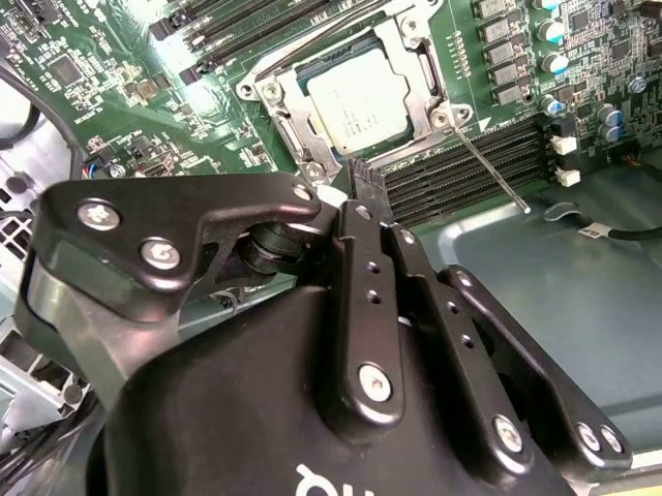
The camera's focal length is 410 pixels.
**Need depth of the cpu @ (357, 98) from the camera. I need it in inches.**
7.6 in.

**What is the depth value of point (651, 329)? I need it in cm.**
15.4 cm.

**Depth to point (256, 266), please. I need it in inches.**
4.4 in.

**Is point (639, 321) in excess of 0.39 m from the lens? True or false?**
False.

